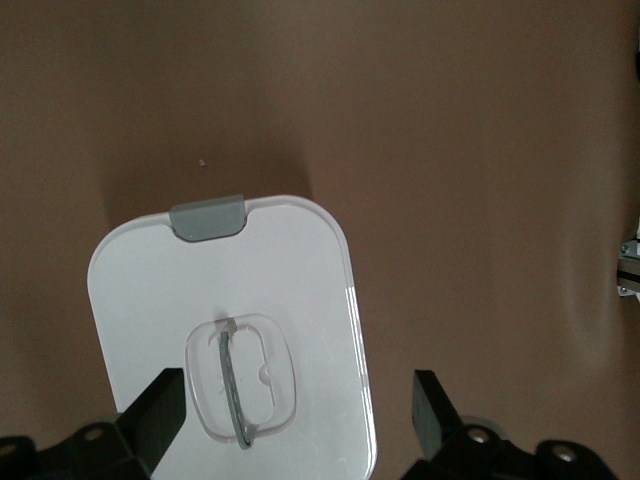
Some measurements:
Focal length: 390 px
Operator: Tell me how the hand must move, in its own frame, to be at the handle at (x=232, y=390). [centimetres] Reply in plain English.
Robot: Measured from the fingertips in the gripper's own frame, the handle at (x=232, y=390) lies 7.4 cm to the left, 9.0 cm down and 18.7 cm forward.
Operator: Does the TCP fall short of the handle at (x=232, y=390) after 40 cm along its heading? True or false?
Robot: False
